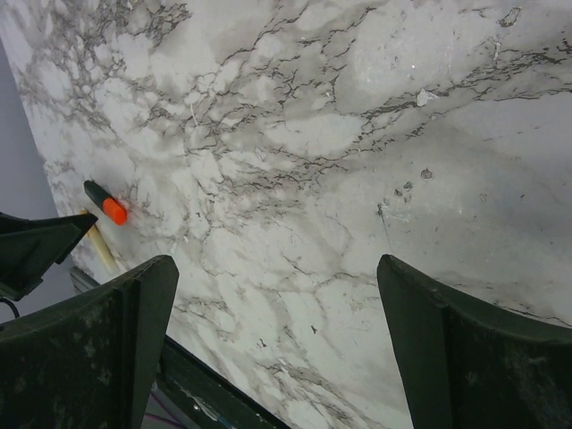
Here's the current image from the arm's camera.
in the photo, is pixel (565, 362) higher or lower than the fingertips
In the photo, pixel (565, 362) appears lower than the fingertips.
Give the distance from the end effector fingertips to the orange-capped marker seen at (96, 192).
Approximately 42.8 cm.
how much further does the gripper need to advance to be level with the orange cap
It's 21.8 cm.
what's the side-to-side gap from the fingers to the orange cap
22.0 cm to the left or so.
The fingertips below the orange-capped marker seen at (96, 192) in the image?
Yes.
